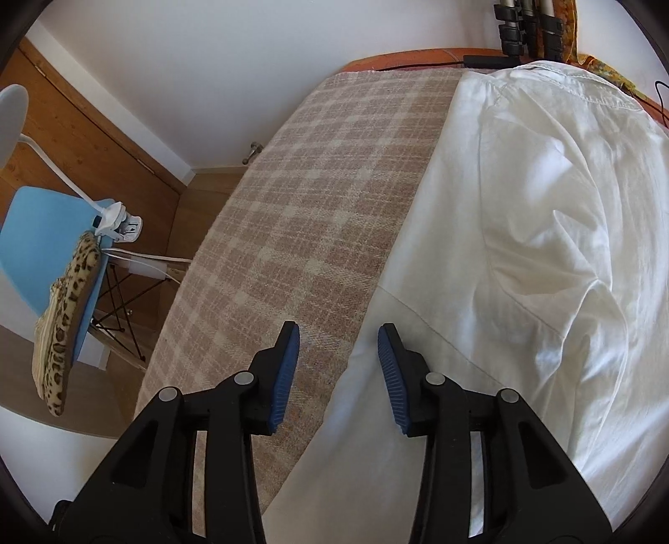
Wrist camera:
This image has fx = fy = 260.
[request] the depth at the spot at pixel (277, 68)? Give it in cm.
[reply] Depth: 40.1cm.
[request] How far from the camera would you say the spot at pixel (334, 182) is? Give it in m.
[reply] The spot at pixel (334, 182) sits about 0.193m away.
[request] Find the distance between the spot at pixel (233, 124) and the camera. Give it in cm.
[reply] The depth is 66.9cm.
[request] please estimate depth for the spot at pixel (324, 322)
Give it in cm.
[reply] Roughly 14.4cm.
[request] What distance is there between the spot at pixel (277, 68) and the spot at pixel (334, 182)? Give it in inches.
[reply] roughly 16.0in
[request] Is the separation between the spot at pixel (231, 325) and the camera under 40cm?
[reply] yes
